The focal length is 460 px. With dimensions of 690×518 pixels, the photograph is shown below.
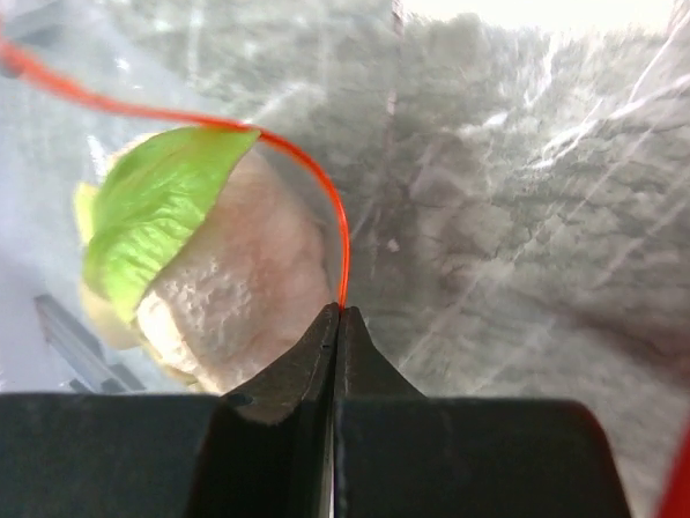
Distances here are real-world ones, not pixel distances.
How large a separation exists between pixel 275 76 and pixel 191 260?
10.9cm

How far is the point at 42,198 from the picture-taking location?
479 millimetres

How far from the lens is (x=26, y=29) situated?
36.1 cm

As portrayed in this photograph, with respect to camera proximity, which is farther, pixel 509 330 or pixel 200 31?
pixel 200 31

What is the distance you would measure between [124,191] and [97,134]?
0.818ft

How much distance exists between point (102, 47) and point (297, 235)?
231 mm

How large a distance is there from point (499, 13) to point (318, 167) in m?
0.10

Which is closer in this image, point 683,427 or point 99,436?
point 99,436

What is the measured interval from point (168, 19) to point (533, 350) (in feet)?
0.79

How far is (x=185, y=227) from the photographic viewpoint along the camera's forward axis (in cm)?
12.8

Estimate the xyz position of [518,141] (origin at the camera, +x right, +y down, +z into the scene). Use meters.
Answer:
(0.055, -0.037, 0.143)

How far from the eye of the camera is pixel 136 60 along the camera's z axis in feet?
0.90

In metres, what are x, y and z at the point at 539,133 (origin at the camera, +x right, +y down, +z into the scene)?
(0.060, -0.039, 0.138)

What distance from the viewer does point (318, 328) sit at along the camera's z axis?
11.9cm

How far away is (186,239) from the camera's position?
0.13 meters

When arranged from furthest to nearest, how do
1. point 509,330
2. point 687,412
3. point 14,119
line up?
1. point 14,119
2. point 509,330
3. point 687,412

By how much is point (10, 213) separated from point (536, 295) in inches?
24.72

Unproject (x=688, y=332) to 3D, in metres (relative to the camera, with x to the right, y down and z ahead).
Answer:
(0.100, 0.021, 0.128)

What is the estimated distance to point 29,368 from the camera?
64.6cm

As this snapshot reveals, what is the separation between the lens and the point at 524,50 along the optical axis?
0.13 m

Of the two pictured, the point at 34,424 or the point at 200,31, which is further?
the point at 200,31

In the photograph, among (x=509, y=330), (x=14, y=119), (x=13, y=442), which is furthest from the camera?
(x=14, y=119)

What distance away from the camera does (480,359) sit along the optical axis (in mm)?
179
